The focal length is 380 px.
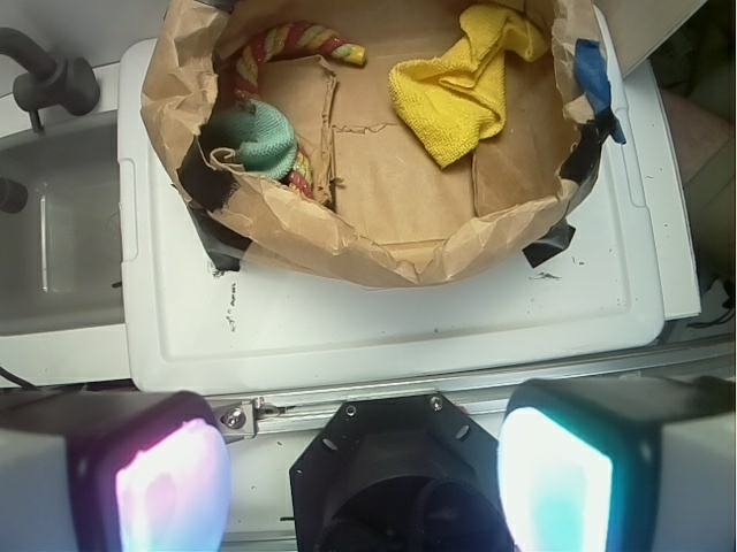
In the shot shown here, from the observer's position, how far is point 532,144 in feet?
0.91

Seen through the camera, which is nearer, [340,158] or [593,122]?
[593,122]

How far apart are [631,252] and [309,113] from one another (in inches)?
10.32

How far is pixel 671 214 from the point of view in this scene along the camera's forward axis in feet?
0.90

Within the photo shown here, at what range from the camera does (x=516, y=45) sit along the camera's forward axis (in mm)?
253

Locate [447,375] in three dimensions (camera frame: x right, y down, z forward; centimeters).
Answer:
(6.9, 6.7, 26.8)

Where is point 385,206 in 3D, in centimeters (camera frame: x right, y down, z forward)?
(2.5, -5.5, 27.6)

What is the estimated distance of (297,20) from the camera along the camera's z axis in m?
0.27

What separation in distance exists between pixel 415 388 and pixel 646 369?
0.17 metres

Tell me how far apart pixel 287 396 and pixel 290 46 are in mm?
257

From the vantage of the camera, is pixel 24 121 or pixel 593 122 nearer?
pixel 593 122

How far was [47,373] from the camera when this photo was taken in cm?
28.2

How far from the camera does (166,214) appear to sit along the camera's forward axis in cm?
28.4

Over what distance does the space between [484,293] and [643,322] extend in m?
0.12

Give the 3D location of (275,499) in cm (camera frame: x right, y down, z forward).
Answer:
(-5.3, 15.6, 26.5)

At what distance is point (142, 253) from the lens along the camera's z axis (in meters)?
0.28

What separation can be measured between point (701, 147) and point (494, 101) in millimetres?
288

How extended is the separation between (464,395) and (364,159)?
185 millimetres

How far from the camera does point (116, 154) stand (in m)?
0.29

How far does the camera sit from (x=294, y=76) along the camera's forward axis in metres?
0.28
